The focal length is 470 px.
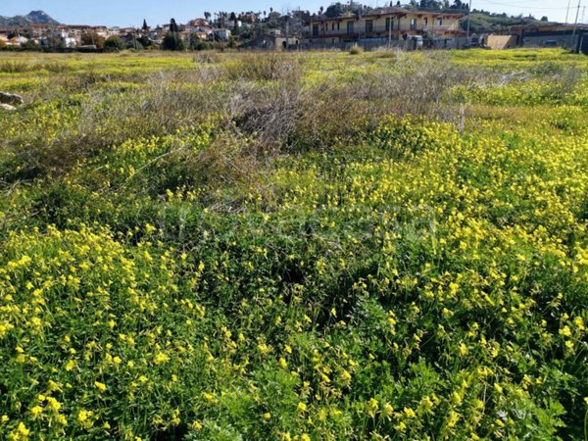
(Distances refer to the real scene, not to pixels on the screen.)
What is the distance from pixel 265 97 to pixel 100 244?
582 cm

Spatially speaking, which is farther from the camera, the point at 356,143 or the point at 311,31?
the point at 311,31

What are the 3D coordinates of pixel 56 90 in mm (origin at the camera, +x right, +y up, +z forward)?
(-6630, 3622, 13031)

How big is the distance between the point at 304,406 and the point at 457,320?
162 cm

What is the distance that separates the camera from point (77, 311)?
337cm

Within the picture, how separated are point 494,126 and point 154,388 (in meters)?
8.50

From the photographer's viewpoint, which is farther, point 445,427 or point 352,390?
point 352,390

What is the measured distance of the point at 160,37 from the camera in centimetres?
6278

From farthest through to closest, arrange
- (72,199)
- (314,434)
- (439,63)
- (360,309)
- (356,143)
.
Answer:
(439,63)
(356,143)
(72,199)
(360,309)
(314,434)

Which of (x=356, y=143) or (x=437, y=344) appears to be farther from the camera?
(x=356, y=143)

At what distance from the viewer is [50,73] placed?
62.9 feet

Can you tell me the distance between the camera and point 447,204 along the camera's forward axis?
5.52 meters

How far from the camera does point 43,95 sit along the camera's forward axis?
41.8 feet

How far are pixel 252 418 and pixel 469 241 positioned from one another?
8.98 ft

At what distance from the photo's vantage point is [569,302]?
12.0 feet

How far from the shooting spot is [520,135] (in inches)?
328

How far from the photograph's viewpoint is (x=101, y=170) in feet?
22.0

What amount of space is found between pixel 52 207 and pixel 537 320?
538 cm

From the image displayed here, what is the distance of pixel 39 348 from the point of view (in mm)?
2912

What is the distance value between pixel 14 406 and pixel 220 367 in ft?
3.76

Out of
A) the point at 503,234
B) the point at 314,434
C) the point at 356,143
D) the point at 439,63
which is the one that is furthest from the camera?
the point at 439,63

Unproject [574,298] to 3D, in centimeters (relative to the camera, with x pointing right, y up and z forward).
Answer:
(219, -61, 364)

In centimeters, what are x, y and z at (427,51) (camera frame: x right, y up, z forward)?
(616, 778, 2150)
